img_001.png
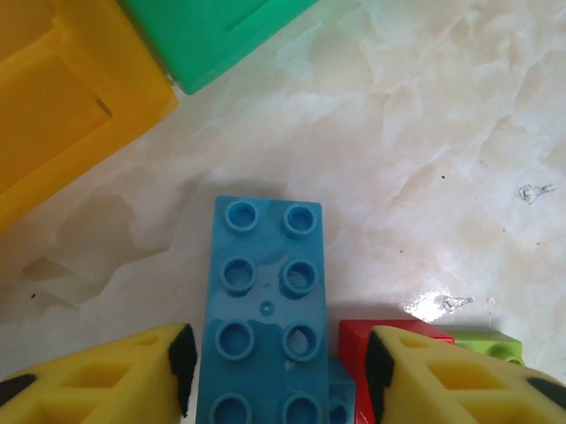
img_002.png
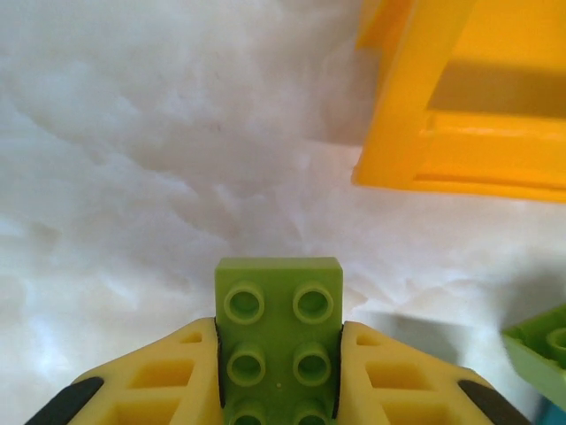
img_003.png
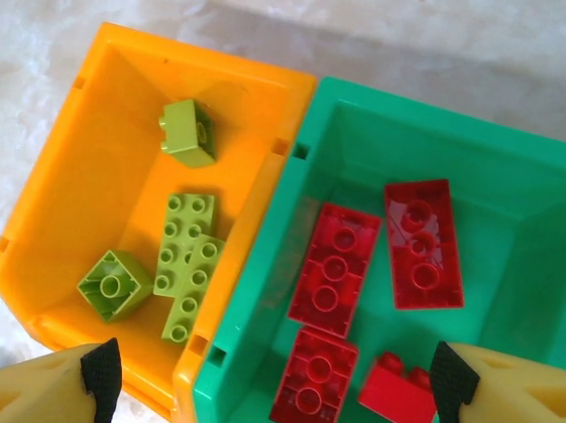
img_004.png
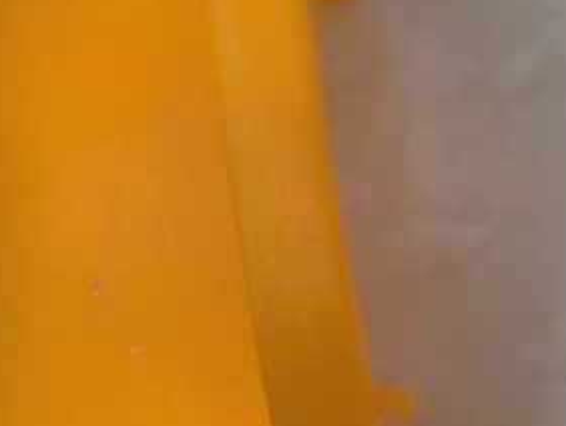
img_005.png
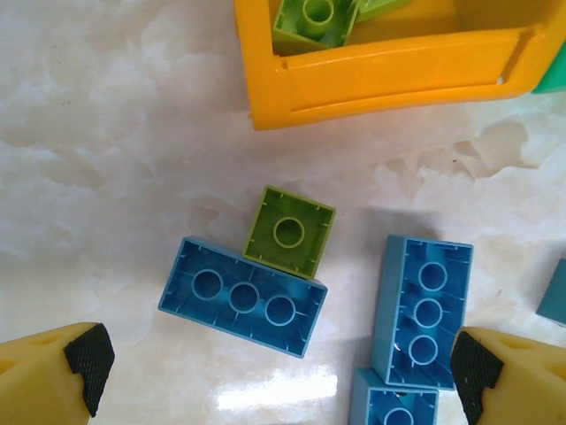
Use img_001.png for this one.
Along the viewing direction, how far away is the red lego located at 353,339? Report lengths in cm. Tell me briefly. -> Somewhere near 11.1 cm.
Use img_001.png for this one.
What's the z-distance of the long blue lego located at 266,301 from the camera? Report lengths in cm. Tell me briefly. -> 8.9 cm or so.
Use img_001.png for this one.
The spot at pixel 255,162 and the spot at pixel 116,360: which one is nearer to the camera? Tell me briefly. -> The spot at pixel 116,360.
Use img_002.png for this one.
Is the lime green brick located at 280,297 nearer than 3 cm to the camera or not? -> No
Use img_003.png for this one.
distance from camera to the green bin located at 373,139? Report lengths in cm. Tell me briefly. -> It's about 18.6 cm away.
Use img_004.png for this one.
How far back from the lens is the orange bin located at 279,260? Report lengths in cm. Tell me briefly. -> Looks like 7.2 cm.
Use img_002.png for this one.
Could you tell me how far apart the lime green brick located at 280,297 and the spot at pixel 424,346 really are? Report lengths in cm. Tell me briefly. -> It's about 8.3 cm.
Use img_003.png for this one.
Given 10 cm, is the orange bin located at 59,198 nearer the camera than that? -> No
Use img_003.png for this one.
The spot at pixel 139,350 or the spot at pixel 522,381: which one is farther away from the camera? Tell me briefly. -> Looks like the spot at pixel 139,350.
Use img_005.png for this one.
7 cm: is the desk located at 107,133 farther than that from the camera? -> Yes
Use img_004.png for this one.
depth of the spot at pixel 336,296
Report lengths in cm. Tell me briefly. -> Looks like 7.1 cm.
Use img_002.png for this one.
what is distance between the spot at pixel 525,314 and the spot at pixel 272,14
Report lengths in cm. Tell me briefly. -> Best guess: 15.2 cm.
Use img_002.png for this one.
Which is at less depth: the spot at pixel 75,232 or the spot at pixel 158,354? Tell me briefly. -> That would be the spot at pixel 158,354.
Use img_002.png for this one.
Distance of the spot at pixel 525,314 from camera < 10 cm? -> No
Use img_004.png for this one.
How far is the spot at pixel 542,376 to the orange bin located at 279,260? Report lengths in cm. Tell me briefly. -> About 8.8 cm.
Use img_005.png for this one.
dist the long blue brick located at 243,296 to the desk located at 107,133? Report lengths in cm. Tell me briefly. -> It comes to 10.0 cm.
